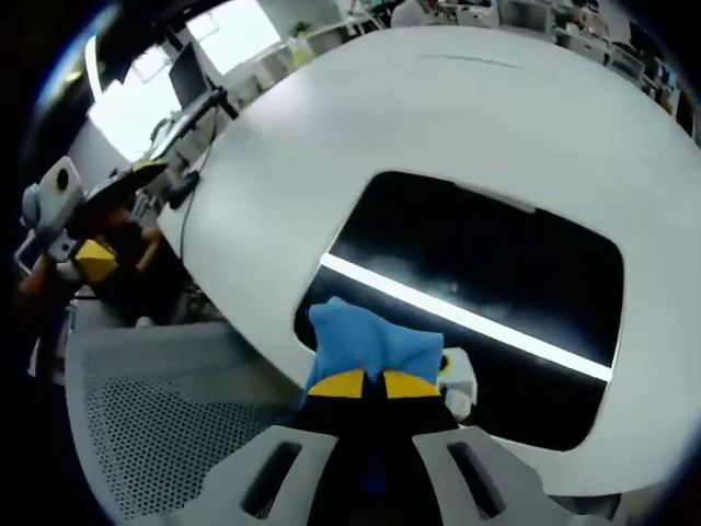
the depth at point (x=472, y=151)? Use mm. 180 mm.
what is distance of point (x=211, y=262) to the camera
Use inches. 9.2 in.
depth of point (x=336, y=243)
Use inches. 7.0 in.
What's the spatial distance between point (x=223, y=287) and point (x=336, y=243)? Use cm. 13.4 cm.
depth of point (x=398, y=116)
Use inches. 9.3 in.
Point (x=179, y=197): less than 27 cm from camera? No.
